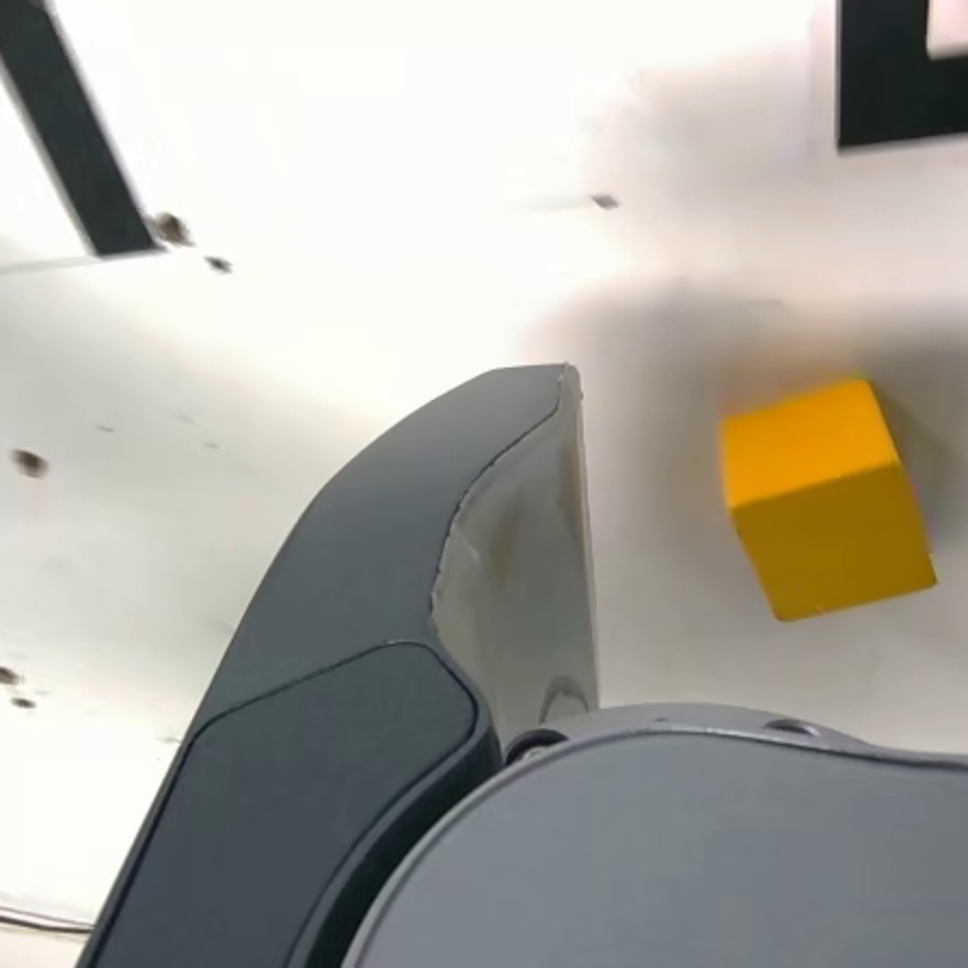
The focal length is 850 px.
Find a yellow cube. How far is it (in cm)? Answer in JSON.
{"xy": [817, 491], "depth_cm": 19.1}
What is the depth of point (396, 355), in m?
0.227
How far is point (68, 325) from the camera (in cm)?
23.2
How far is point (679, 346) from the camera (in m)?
0.217
